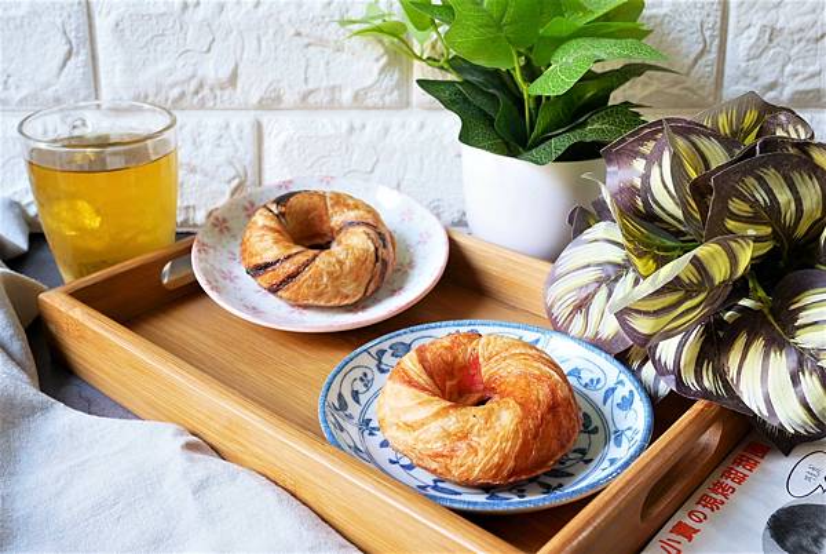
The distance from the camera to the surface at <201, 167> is 1.09 metres.
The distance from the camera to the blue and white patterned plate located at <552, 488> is 0.76 metres.
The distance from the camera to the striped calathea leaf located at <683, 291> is 0.74 metres.
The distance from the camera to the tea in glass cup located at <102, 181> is 0.92 metres.
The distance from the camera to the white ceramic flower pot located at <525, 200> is 0.95 metres.
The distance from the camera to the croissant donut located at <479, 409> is 0.76 metres.
